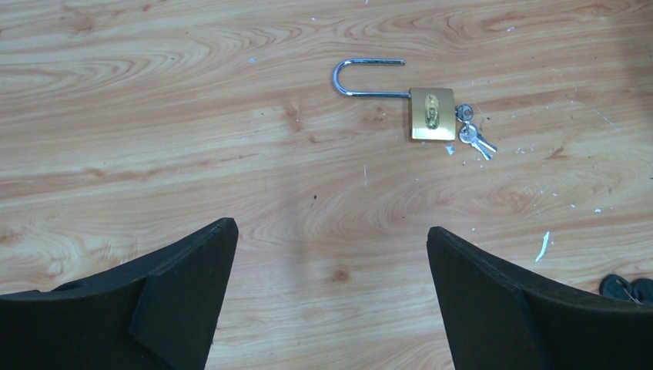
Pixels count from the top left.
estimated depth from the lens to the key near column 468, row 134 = 35.0 cm
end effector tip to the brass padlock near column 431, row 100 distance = 24.3 cm
